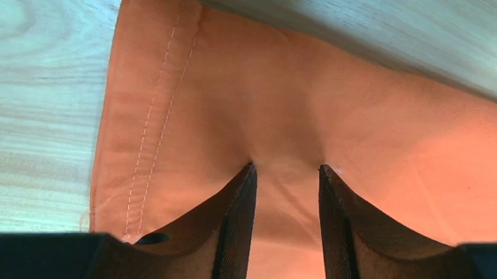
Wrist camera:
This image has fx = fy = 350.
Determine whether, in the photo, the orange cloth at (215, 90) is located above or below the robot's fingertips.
The orange cloth at (215, 90) appears above the robot's fingertips in the photo.

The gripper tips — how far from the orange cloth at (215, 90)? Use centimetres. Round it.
Around 5 centimetres, I'd say.

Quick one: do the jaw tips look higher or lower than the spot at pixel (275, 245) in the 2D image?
The jaw tips are higher in the 2D image.

